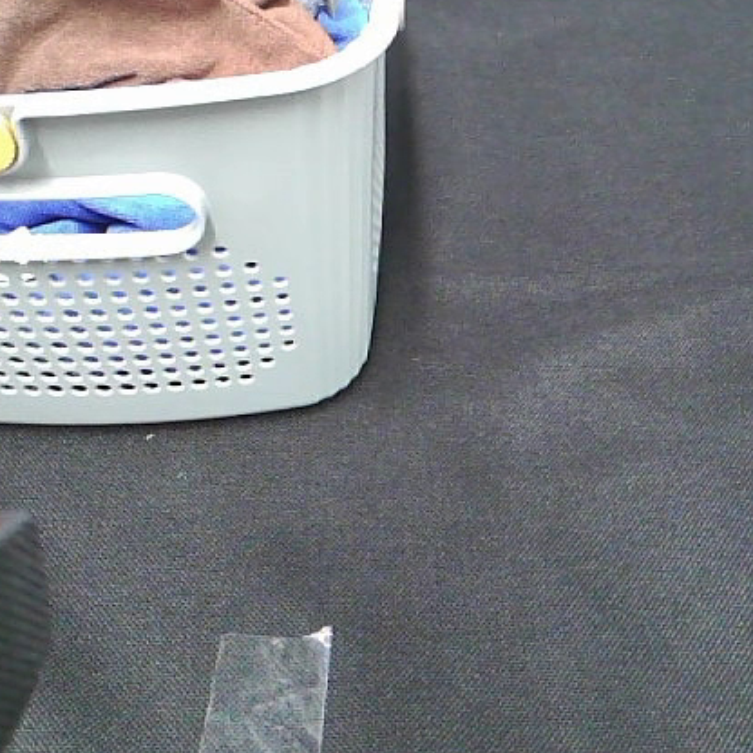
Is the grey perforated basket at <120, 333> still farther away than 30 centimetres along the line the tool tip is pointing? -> no
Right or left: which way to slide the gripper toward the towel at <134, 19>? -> Left, as far as I can tell.
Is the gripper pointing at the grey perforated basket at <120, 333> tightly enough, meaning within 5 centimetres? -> no
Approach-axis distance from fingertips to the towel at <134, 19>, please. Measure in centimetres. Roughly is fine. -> Estimated 40 centimetres.
